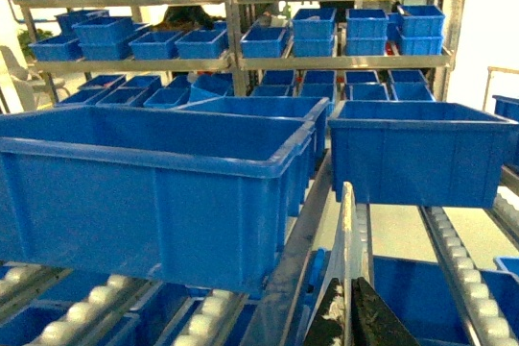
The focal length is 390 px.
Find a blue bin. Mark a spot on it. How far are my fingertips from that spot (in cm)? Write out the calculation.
Where the fingertips would meet: pixel (347, 292), depth: about 10.0 cm
Blue bin: pixel (441, 159), depth: about 75.0 cm
Forward = object depth - fingertip depth = 75.0 - 10.0 = 65.0 cm
Right of the fingertips: about 23.8 cm
Down from the fingertips: about -11.1 cm
Total distance = sqrt(forward^2 + right^2 + down^2) = sqrt(65.0^2 + 23.8^2 + (-11.1)^2) = 70.1 cm
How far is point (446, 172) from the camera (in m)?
0.762
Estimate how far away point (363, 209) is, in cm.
78.2
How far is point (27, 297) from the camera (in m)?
0.498
